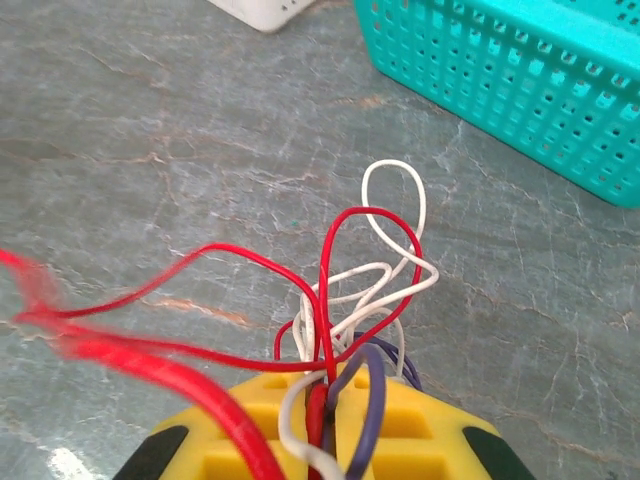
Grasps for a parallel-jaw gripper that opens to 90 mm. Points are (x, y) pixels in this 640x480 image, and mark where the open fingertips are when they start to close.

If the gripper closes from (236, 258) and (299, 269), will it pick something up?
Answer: No

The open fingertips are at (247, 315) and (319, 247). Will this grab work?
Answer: Yes

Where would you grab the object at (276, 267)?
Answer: [[234, 310], [320, 240]]

